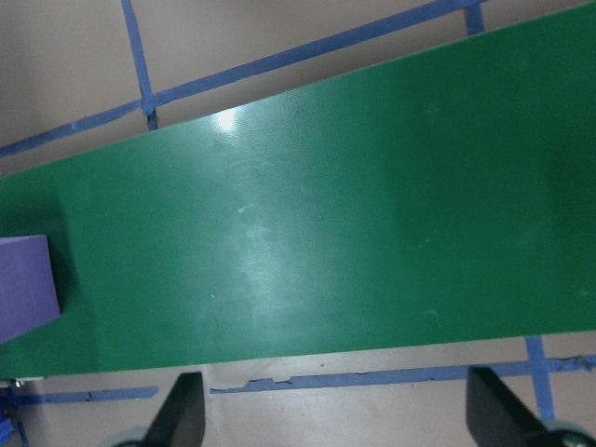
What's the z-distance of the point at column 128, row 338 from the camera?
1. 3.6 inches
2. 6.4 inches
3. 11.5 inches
3
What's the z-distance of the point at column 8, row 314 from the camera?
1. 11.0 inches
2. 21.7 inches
1
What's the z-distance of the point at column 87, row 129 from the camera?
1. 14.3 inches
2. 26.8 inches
1
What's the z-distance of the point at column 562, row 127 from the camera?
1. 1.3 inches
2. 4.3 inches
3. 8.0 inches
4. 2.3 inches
3
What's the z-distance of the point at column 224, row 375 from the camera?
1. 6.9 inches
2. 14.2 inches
2
